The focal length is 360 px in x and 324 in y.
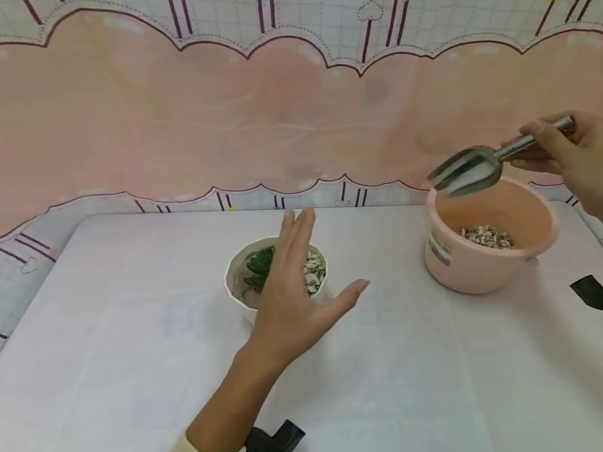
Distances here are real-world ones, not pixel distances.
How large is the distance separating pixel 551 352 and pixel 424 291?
21.0 centimetres

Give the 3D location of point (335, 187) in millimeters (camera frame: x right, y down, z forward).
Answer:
(66, -82, 701)

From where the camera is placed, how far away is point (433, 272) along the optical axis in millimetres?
592

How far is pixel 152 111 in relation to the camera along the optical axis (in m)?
0.572

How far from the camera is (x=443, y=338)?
0.523 m

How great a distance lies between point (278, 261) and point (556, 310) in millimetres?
476

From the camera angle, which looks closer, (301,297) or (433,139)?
(301,297)

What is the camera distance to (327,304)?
35.2 cm

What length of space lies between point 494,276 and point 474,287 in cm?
3.7

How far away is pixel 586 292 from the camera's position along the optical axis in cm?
35.4

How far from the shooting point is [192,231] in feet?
2.266

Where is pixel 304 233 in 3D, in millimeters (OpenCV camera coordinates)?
(4, 9, 385)

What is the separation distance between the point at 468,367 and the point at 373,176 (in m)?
0.391

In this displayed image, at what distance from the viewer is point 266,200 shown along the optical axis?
73.3 centimetres

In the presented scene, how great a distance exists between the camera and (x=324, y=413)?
0.474 m

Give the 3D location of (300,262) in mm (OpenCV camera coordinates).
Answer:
(0, 40, 370)

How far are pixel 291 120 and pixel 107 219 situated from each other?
0.416 metres

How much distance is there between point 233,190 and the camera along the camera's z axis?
0.718 meters

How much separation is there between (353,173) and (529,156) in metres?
0.328
